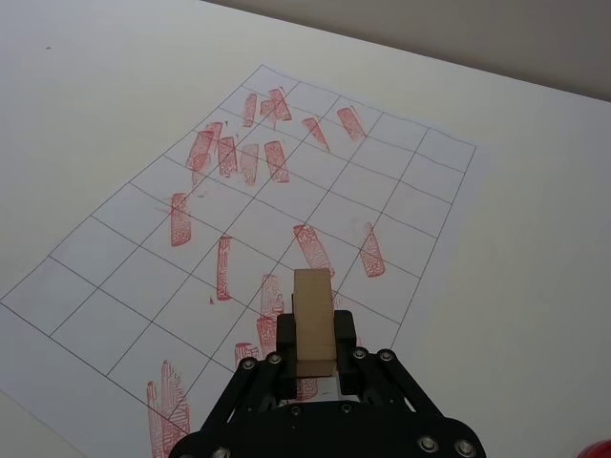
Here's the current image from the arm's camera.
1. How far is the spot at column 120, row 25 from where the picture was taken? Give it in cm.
That's 36.1 centimeters.
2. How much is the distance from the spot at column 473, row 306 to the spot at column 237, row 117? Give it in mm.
Approximately 216 millimeters.
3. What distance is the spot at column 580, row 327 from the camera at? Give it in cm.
Looks like 21.5 centimeters.
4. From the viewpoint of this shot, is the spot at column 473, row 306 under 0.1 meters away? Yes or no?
no
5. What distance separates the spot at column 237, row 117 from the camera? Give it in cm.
About 29.6 centimeters.
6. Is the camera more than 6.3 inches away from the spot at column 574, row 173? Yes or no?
yes
